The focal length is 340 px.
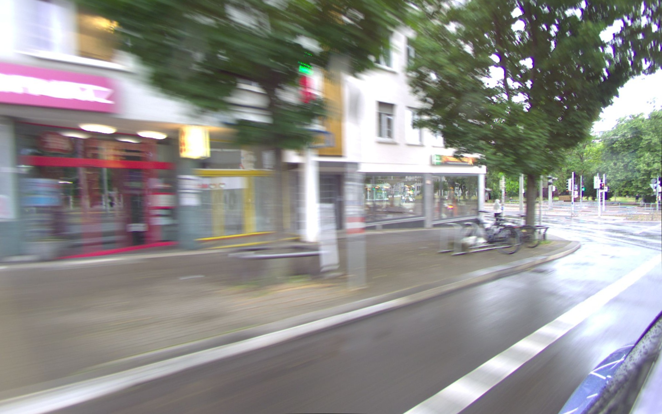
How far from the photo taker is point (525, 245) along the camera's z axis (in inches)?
427

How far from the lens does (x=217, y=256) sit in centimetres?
783

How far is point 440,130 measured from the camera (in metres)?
10.9

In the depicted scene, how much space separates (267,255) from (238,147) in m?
3.35

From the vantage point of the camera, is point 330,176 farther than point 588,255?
Yes

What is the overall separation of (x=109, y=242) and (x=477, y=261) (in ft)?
35.0

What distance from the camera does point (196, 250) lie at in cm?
857

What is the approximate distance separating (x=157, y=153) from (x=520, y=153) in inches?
456

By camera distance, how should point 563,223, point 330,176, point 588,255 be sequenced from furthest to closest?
point 563,223
point 330,176
point 588,255

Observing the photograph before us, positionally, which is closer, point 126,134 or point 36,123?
point 36,123

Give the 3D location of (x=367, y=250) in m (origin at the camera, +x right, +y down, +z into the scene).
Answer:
(1.11, 1.23, 9.25)

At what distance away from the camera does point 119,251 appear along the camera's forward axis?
9.07 meters

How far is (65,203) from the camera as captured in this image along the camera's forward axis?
10.8 metres

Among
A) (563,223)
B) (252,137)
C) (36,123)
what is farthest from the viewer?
(563,223)

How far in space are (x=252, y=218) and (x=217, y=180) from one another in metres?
1.75

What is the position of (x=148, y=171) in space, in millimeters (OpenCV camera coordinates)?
(-5167, -868, 9928)

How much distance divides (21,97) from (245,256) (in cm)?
517

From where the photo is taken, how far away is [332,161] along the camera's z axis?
11.8m

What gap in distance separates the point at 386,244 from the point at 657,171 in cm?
5302

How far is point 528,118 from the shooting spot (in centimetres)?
1056

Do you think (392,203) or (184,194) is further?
(392,203)

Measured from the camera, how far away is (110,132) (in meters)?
9.36

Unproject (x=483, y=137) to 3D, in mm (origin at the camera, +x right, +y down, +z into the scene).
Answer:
(4715, -1891, 10279)
